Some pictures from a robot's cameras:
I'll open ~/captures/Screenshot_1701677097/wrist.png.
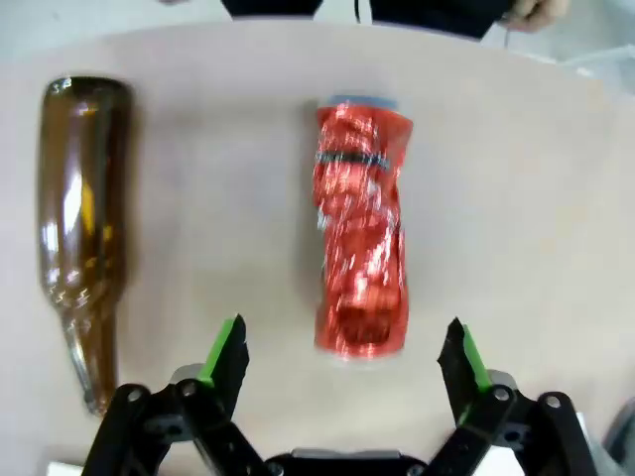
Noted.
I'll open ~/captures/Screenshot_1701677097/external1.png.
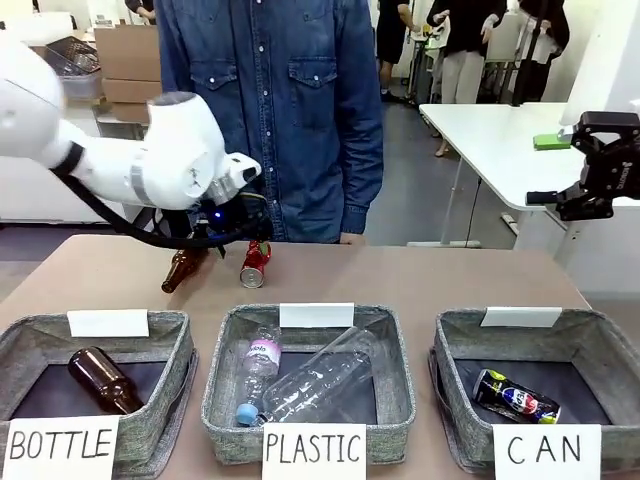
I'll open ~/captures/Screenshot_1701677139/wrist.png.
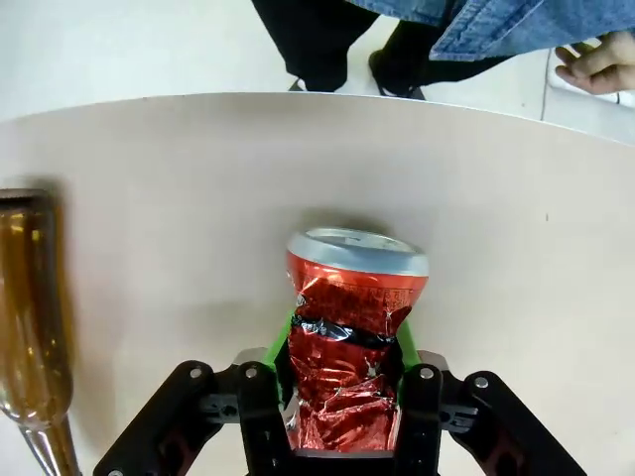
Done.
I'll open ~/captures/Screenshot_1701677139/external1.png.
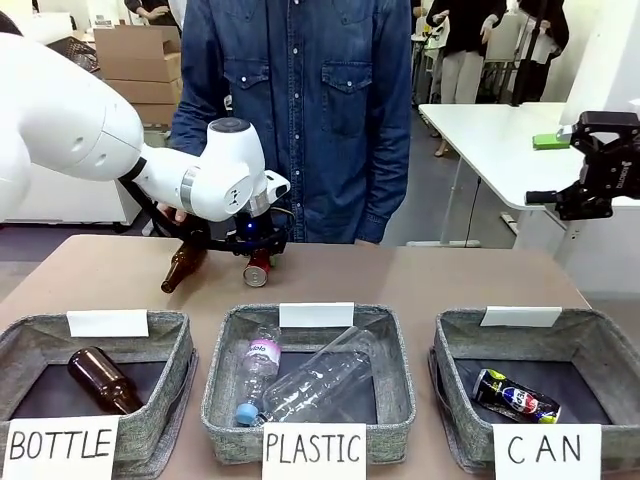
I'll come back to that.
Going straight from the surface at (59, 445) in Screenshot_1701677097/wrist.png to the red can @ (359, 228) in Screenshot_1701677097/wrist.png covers 30.8 centimetres.
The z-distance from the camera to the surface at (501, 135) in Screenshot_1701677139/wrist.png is 14.8 centimetres.
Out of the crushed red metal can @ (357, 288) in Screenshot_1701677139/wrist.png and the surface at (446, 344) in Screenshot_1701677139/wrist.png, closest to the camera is the crushed red metal can @ (357, 288) in Screenshot_1701677139/wrist.png.
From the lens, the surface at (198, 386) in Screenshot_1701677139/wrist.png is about 9.8 centimetres away.
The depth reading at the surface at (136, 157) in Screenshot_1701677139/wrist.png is 14.8 centimetres.
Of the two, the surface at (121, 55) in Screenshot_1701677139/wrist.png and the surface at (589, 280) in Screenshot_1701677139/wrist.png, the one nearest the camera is the surface at (589, 280) in Screenshot_1701677139/wrist.png.
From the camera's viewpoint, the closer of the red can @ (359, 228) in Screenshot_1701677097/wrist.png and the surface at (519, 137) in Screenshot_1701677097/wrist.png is the red can @ (359, 228) in Screenshot_1701677097/wrist.png.
